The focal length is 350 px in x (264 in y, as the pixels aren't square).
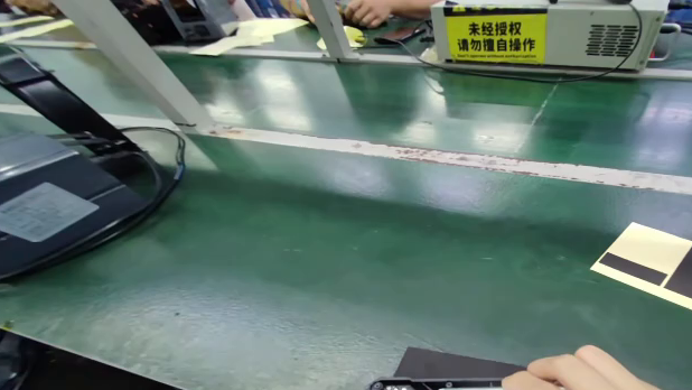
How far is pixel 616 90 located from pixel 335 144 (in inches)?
22.64

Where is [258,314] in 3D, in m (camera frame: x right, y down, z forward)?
(-0.079, 0.145, 0.346)

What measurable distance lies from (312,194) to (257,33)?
1089 mm

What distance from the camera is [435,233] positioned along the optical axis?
371mm

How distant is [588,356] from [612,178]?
1.122 ft

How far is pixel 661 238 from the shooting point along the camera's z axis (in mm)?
267

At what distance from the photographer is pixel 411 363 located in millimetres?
242

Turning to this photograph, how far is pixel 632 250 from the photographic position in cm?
26.6

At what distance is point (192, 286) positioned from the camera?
41.5 cm

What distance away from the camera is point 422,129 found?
5267mm

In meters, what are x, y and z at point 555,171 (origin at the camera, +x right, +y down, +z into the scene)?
(0.258, -0.050, 0.409)

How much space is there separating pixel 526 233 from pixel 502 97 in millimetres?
628

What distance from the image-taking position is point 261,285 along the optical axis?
1.252ft

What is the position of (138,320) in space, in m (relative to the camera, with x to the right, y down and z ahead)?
(-0.186, 0.160, 0.388)

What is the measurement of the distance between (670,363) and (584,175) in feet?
1.012

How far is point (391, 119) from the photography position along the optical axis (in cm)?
141.7

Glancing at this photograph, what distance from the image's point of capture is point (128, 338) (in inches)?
14.61
